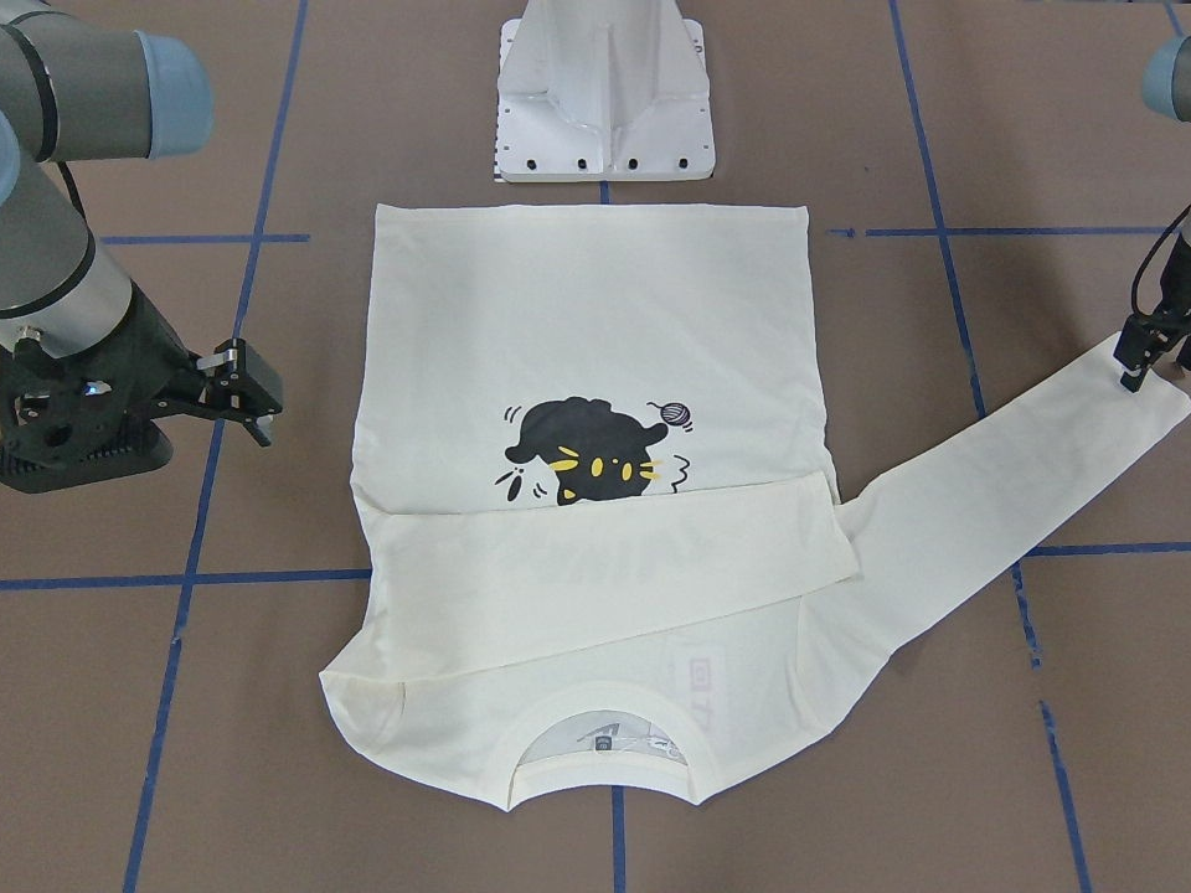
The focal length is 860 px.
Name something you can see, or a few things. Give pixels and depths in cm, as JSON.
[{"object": "cream long-sleeve cat shirt", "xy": [607, 526], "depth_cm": 84.1}]
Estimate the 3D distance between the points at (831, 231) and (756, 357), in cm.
20.2
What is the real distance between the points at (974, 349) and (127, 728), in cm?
91.8
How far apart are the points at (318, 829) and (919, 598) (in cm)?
57.8
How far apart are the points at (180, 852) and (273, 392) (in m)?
0.42
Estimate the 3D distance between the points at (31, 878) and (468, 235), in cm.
72.7
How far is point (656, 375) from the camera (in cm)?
92.1
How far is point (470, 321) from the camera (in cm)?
94.2
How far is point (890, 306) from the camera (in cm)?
97.5
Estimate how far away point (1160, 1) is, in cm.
119.7
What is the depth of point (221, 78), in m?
1.07
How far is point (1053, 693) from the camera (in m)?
0.80
